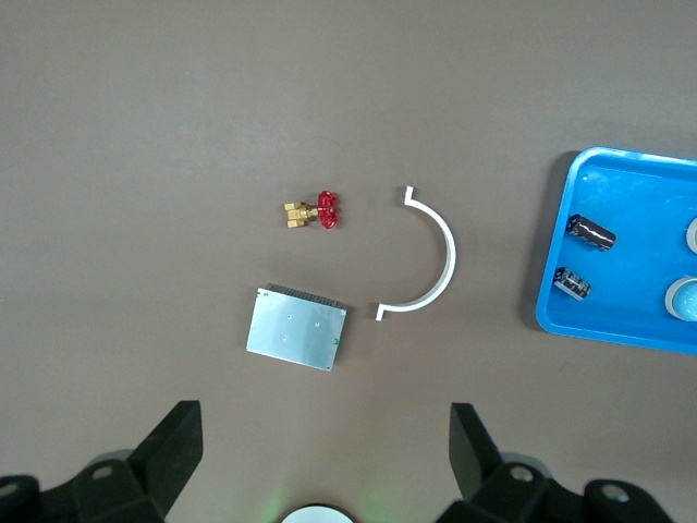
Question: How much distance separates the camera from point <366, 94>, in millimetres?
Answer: 578 millimetres, roughly.

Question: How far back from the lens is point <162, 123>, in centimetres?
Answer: About 59.4 centimetres.

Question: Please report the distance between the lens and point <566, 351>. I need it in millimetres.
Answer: About 640 millimetres.

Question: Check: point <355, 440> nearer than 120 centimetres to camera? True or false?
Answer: true

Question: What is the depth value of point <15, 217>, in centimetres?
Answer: Somewhere near 62.7 centimetres.

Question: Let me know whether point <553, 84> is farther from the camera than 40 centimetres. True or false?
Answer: true

